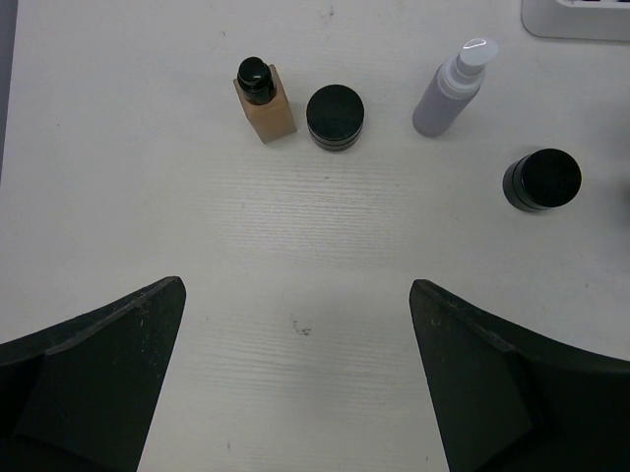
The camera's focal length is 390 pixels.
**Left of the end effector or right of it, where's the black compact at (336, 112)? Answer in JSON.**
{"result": "right"}

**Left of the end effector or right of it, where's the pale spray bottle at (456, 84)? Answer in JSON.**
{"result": "right"}

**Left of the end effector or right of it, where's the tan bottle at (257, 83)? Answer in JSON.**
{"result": "left"}

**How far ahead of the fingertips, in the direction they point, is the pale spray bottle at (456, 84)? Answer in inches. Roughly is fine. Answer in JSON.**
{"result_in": 6}

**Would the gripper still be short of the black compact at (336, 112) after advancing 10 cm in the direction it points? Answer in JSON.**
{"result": true}

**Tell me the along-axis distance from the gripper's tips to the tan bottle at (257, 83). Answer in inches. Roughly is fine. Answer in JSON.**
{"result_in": 6}

